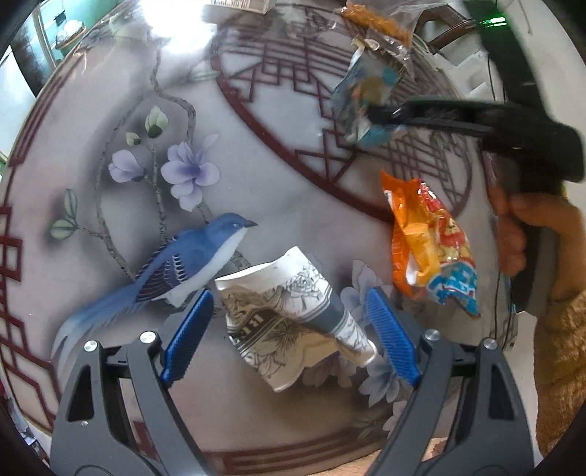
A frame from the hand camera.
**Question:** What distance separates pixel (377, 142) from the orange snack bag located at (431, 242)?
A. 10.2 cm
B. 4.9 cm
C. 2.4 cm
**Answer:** A. 10.2 cm

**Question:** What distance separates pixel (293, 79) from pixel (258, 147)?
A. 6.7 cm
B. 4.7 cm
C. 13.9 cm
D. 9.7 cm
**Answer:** D. 9.7 cm

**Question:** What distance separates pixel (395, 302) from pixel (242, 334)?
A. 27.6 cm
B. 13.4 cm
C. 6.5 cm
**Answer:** B. 13.4 cm

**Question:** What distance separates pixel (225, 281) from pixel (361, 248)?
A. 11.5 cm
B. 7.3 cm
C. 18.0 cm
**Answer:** A. 11.5 cm

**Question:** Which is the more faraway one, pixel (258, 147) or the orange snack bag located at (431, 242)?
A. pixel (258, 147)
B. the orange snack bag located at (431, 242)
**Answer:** A. pixel (258, 147)

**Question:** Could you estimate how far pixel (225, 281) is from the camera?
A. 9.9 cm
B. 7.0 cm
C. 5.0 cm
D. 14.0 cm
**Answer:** A. 9.9 cm

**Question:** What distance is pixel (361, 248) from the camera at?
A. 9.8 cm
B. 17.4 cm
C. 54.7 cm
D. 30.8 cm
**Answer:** B. 17.4 cm

